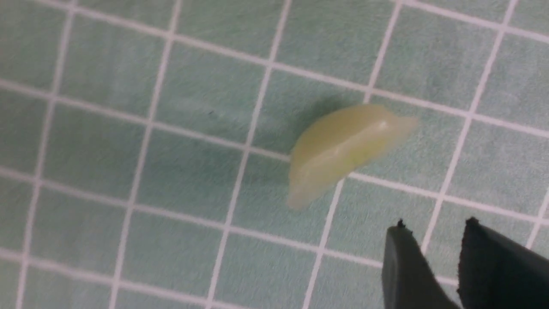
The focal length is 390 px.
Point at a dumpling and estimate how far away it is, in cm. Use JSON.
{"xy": [343, 150], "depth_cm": 16.1}
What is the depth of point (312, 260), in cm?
19.3
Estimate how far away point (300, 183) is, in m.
0.167
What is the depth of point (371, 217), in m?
0.189
